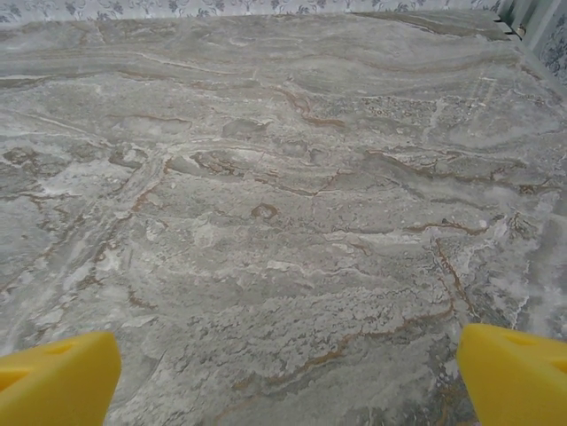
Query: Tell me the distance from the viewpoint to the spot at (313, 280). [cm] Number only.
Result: 17.5
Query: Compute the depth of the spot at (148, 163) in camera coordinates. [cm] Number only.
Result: 22.8
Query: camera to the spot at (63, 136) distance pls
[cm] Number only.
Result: 24.6
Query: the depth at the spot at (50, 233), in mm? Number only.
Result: 194
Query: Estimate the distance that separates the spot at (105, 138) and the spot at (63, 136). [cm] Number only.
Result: 3.2
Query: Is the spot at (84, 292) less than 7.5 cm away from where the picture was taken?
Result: Nope
